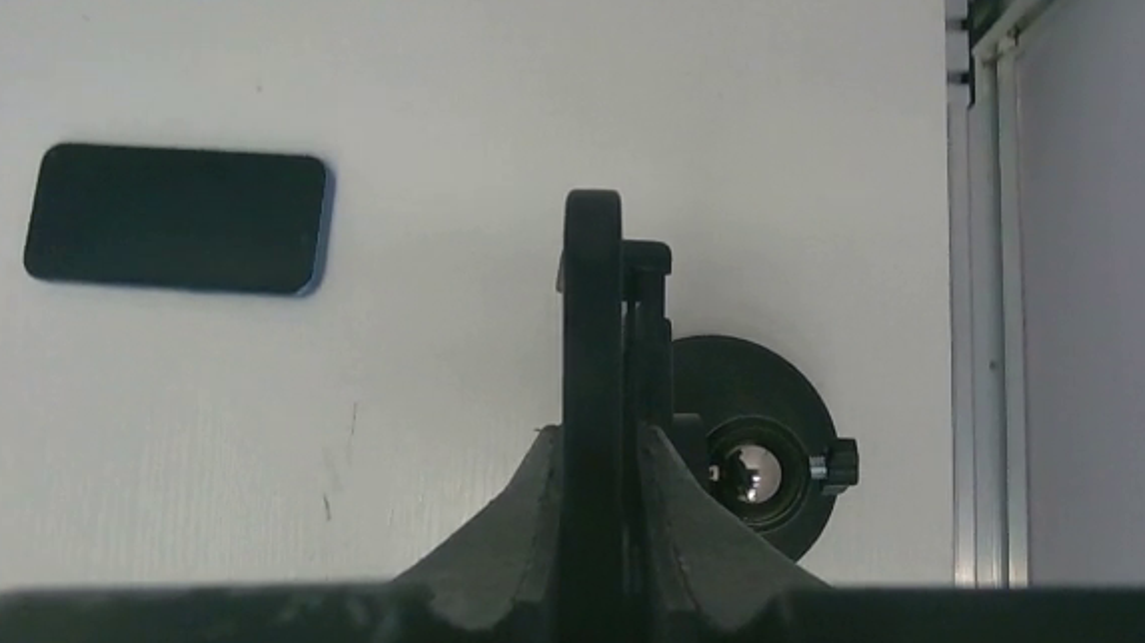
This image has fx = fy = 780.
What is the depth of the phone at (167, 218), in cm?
39.9
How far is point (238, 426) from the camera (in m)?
0.37
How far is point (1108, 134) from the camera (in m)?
0.33
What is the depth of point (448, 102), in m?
0.39
